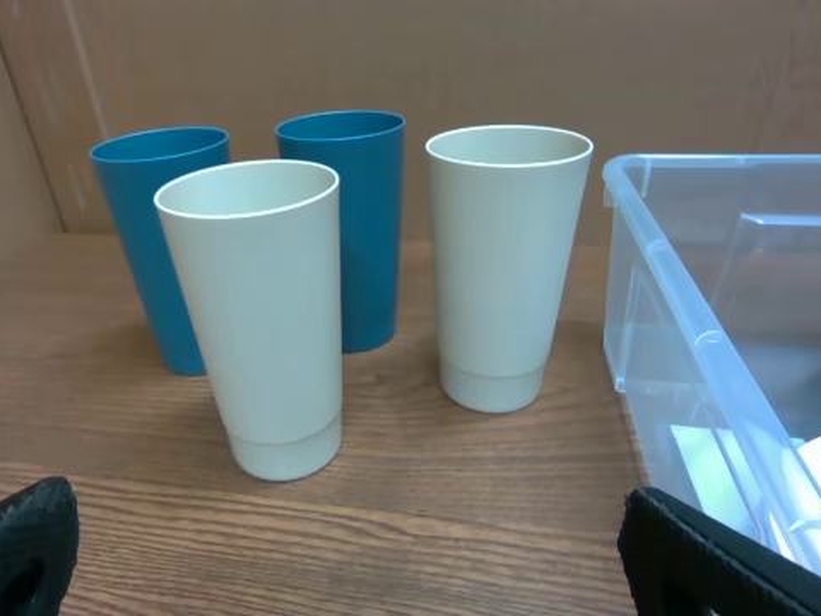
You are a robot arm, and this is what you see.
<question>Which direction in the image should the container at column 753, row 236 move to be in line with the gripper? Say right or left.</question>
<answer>left</answer>
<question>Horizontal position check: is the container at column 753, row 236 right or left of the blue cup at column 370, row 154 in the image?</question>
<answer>right</answer>
